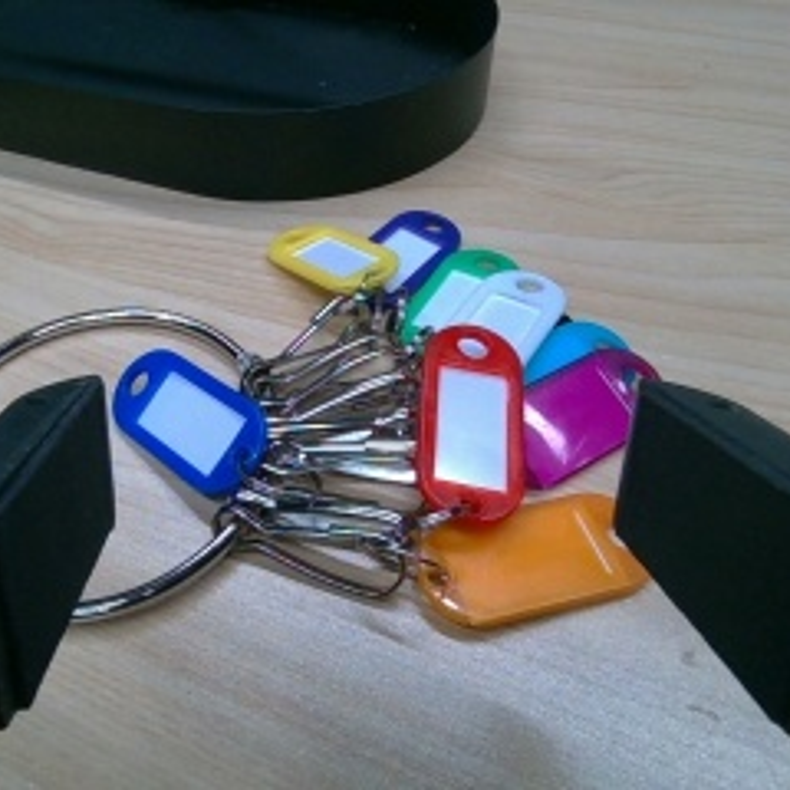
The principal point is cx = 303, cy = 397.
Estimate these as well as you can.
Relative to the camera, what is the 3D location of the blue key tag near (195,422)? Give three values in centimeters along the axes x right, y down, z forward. (-2.3, 0.5, 15.2)
